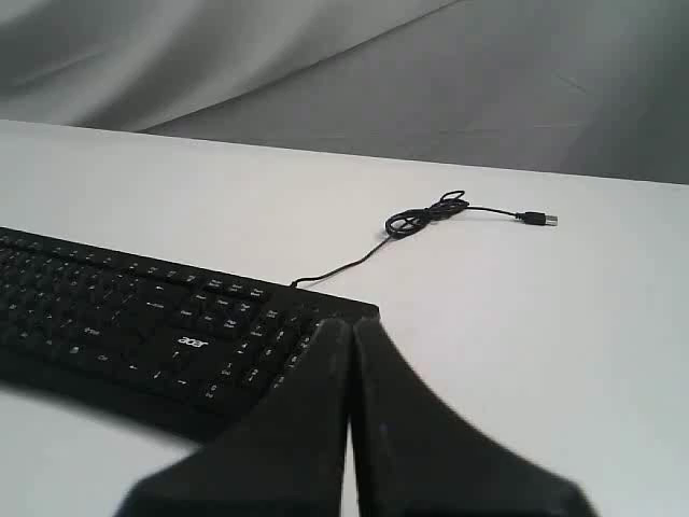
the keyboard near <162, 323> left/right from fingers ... 5.2 in to the left.
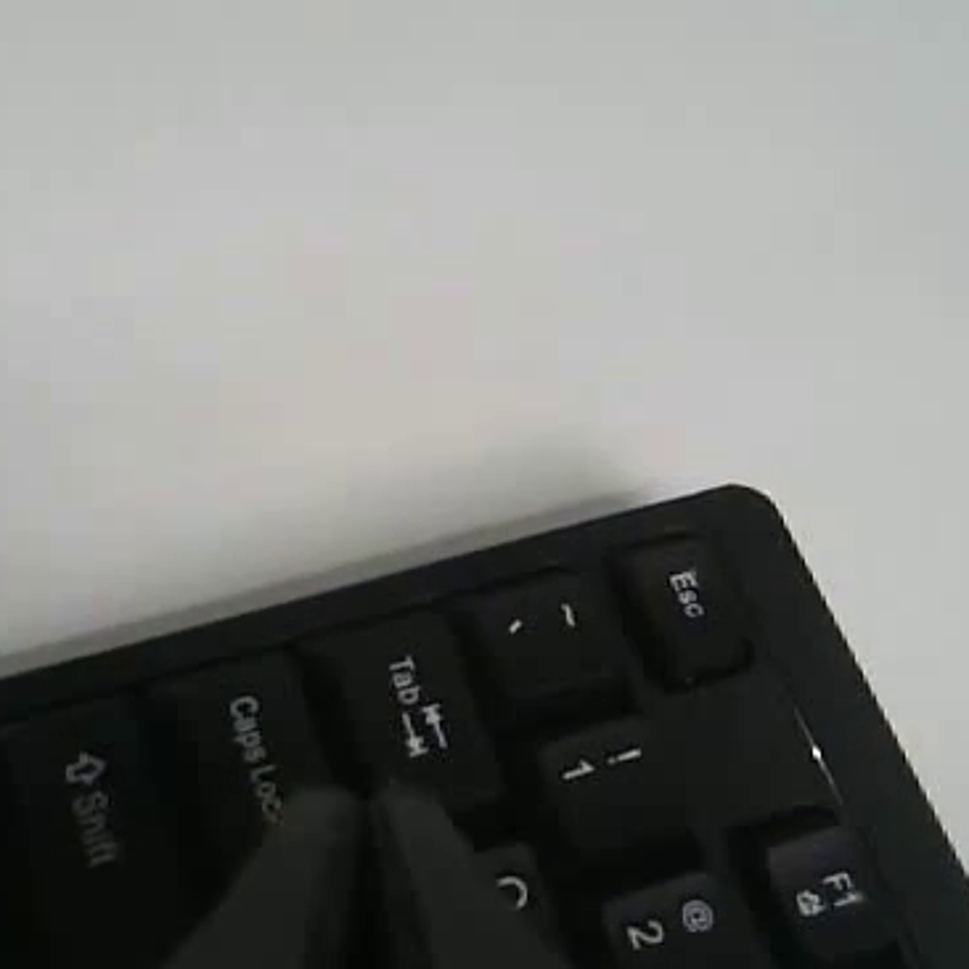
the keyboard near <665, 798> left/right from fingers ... 1.4 in to the right.
